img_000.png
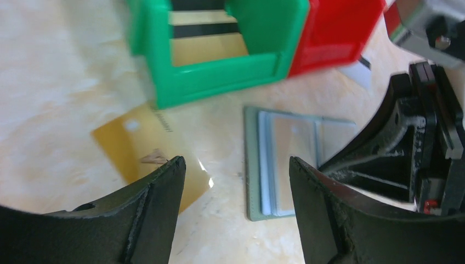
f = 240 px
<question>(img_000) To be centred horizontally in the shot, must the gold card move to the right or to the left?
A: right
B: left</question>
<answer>A</answer>
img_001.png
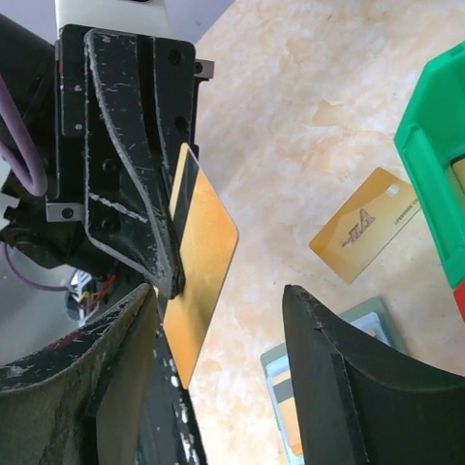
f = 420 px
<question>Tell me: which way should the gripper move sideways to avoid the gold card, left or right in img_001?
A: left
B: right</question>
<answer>A</answer>
